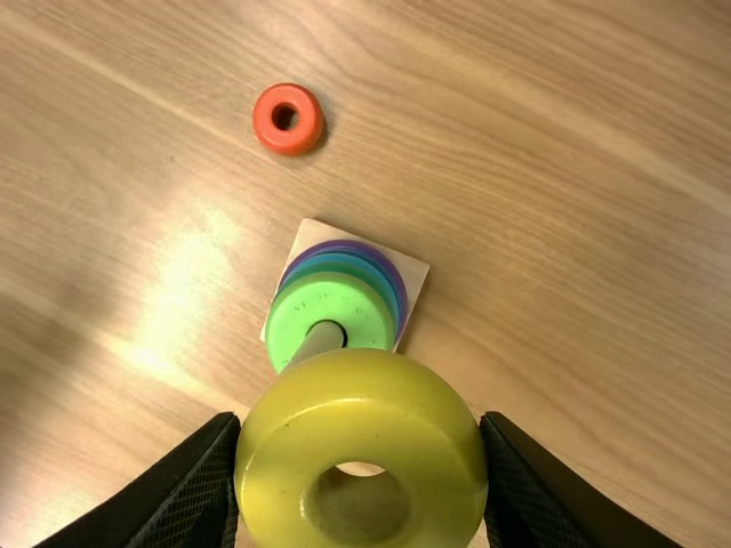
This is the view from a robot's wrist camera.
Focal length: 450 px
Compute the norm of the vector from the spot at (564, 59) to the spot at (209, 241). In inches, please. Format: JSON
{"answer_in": 10.1}

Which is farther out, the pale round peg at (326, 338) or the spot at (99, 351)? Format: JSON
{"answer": "spot at (99, 351)"}

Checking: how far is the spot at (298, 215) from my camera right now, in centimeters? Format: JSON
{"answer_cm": 29.3}

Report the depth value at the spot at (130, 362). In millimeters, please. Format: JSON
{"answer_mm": 308}

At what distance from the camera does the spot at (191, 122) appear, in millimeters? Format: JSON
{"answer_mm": 291}

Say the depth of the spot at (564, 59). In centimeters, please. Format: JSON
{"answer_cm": 27.6}

